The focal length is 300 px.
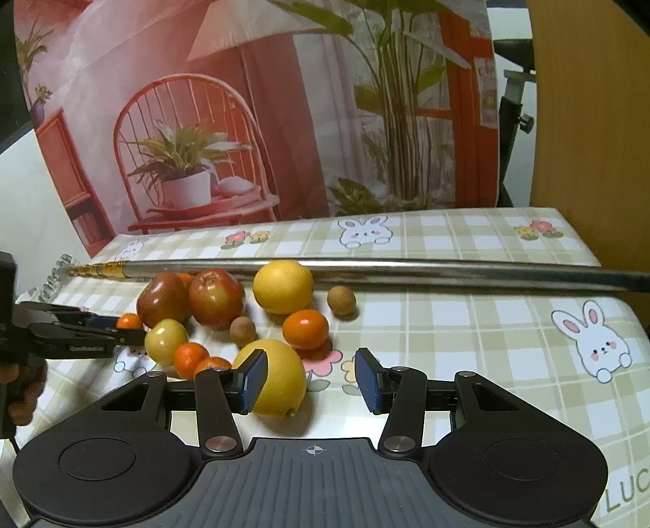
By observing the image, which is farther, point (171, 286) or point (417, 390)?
point (171, 286)

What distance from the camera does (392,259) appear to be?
0.295m

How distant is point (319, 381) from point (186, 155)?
60.7 centimetres

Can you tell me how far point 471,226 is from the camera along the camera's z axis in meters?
0.367

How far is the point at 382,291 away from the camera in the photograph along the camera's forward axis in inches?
11.87

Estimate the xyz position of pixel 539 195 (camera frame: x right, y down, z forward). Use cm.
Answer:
(38.5, -15.0, 39.2)

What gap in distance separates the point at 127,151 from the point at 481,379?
821 mm

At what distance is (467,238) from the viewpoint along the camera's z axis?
1.141 feet

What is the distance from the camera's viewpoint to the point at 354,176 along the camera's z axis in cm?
60.5

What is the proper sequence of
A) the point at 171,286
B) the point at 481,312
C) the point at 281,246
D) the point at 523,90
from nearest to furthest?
1. the point at 481,312
2. the point at 171,286
3. the point at 281,246
4. the point at 523,90

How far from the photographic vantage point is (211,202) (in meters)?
0.687

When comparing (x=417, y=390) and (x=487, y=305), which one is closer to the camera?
(x=417, y=390)

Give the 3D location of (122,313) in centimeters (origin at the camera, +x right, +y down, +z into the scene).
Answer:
(-26.8, 4.1, 36.7)

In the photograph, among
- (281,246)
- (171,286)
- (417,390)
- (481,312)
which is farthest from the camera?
(281,246)

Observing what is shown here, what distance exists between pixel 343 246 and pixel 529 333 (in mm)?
246

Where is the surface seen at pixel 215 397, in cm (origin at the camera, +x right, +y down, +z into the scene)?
(-2.8, 3.2, 7.8)

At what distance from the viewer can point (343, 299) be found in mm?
278

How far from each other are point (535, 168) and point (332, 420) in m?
0.492

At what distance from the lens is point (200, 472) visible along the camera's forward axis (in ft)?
0.161

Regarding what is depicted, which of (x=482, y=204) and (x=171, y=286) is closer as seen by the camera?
(x=171, y=286)

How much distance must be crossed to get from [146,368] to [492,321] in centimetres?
34.6

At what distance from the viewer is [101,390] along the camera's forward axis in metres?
0.263

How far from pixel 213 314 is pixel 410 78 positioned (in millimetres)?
524
